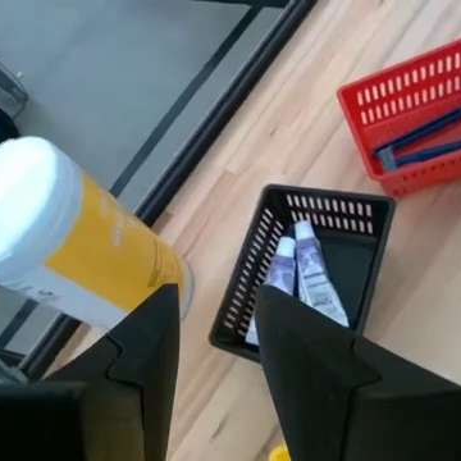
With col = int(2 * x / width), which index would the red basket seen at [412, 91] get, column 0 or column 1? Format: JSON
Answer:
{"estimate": "column 1"}
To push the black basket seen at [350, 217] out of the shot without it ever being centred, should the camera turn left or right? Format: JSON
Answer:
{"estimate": "left"}
